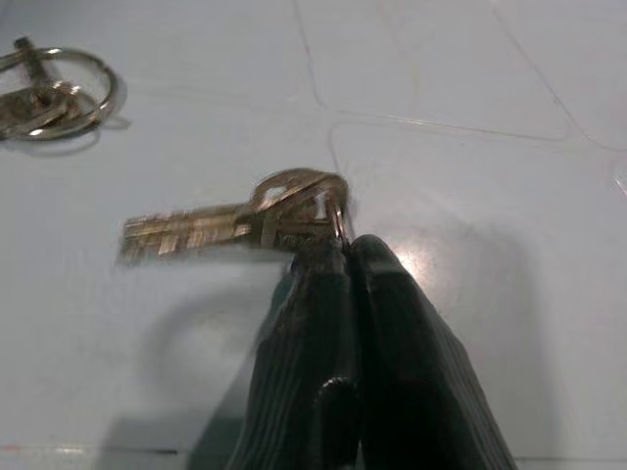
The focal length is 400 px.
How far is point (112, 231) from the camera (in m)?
0.10
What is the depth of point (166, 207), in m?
0.10
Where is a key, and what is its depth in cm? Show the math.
Position in the image: (277, 219)
Edge pixels: (128, 221), (345, 206)
Apparent size = √((345 − 128)² + (221 − 206)²) = 218 px
True size ≈ 5.9 cm
Depth = focal length × true size ÷ apparent size = 400 × 5.9 ÷ 218 = 10.8 cm
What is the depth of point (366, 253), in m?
0.10
